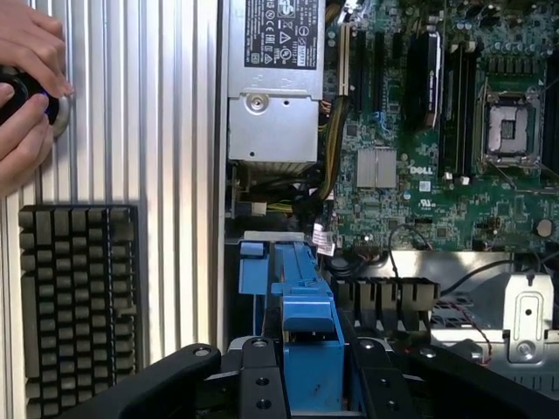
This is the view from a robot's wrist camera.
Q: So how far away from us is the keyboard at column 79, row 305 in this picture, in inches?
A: 15 inches
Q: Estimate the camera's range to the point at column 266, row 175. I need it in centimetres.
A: 34 centimetres
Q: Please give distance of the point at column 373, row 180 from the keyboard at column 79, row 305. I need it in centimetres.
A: 35 centimetres
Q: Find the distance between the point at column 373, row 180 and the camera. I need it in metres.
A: 0.38 metres
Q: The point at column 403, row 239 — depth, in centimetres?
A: 40 centimetres
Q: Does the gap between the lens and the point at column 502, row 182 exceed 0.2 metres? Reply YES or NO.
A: YES
